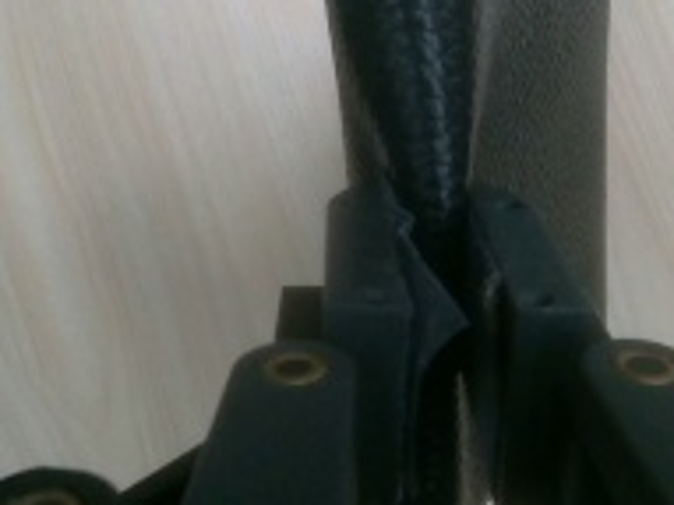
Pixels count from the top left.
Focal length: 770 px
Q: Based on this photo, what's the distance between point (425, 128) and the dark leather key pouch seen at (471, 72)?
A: 10 mm
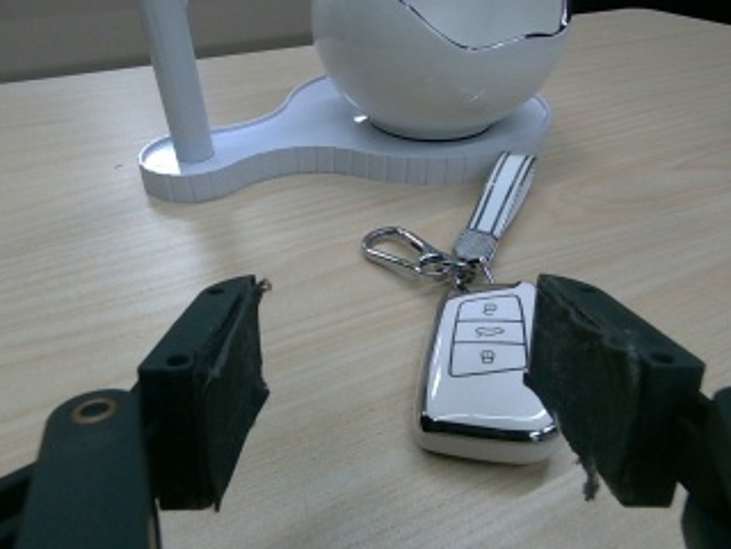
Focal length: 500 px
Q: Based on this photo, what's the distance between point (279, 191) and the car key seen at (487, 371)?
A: 156 mm
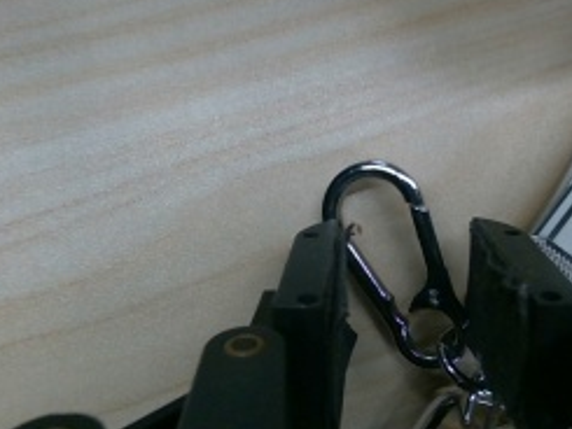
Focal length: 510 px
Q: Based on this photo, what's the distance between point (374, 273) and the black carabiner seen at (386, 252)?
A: 9 mm
